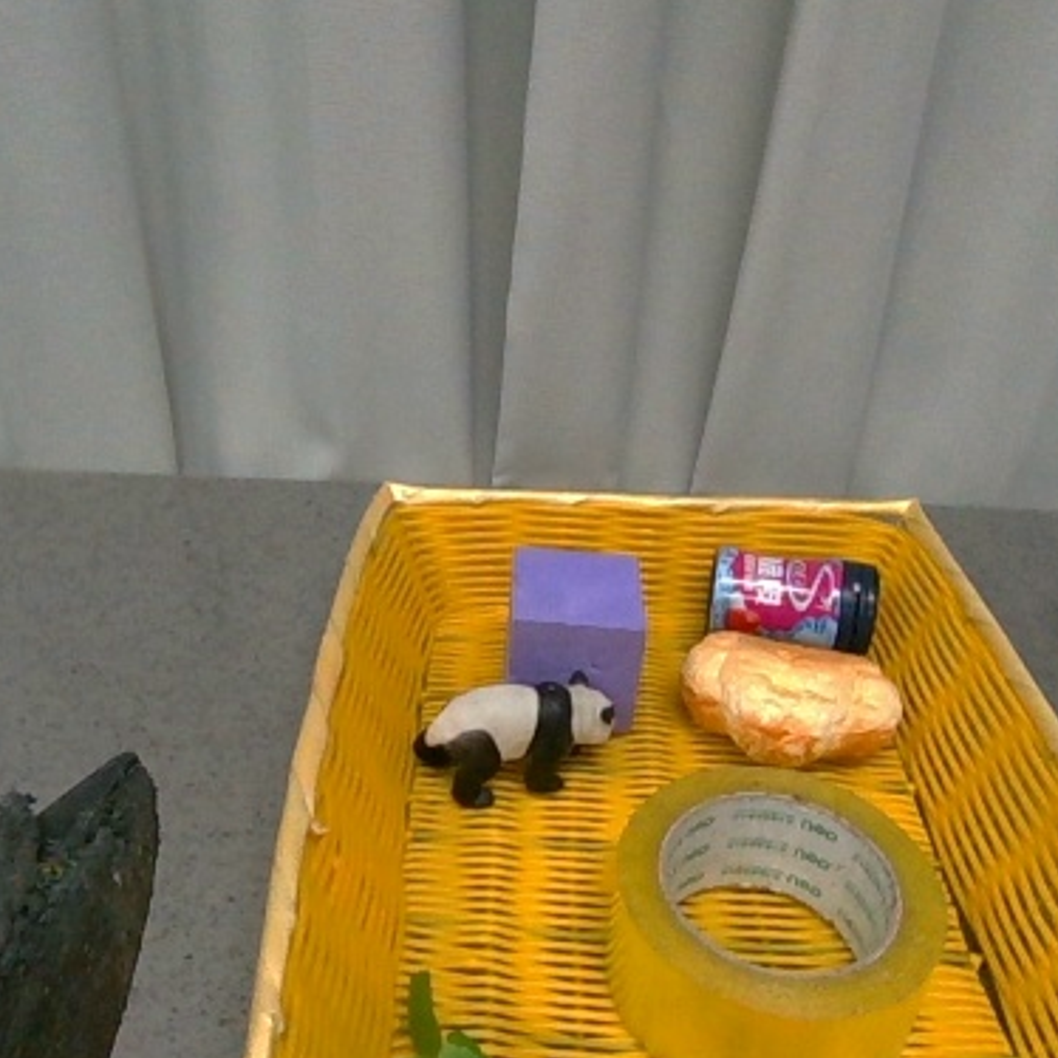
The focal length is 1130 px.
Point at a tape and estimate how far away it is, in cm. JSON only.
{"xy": [759, 1036], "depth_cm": 35.0}
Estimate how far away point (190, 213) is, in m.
0.635
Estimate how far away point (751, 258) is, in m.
0.622
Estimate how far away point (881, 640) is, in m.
0.561
